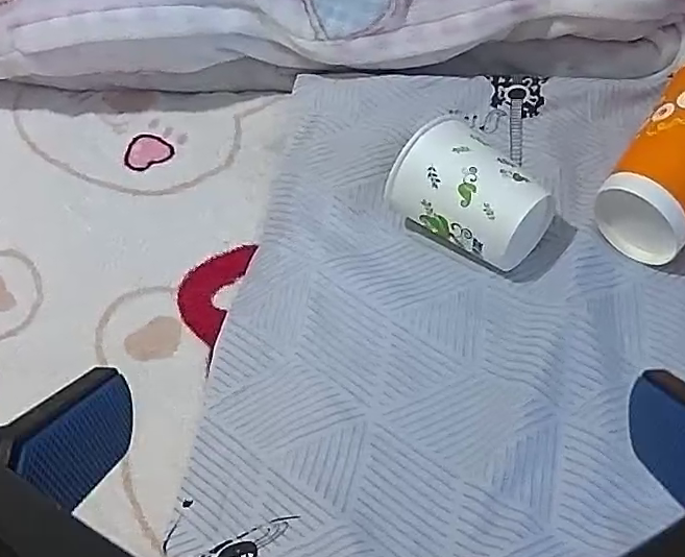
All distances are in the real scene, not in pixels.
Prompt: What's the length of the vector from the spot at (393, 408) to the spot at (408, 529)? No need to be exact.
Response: 7cm.

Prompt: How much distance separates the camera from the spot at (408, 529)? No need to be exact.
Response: 35cm.

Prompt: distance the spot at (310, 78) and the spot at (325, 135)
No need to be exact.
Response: 6cm.

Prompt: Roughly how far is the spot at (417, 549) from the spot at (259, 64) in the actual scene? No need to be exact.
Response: 38cm.

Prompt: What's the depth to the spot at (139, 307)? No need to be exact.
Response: 48cm.

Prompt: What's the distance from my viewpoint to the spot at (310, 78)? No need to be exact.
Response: 57cm.

